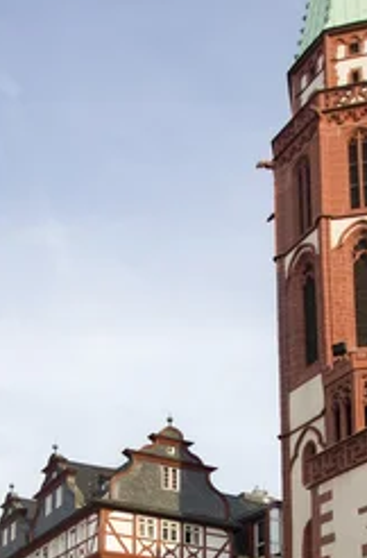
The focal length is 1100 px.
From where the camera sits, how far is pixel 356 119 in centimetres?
3726

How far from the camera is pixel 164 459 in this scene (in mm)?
45987

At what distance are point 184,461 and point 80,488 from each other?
4.98 m

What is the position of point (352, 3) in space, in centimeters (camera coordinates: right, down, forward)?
(607, -980, 4057)

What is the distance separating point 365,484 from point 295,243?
39.2 ft

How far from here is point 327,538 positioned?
28964mm

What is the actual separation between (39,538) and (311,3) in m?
26.1

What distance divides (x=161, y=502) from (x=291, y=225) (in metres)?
13.7

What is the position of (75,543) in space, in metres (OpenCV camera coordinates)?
(-4.52, 11.06, 45.38)

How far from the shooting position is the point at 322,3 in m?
41.5

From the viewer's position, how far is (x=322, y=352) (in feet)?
112

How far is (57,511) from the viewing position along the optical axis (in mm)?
49382

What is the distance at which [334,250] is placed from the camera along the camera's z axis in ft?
116

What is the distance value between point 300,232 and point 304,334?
374 cm

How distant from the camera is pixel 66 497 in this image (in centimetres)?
4830

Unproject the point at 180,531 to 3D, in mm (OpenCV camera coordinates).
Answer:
(-144, 10392, 44562)

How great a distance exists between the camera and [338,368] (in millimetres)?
32576
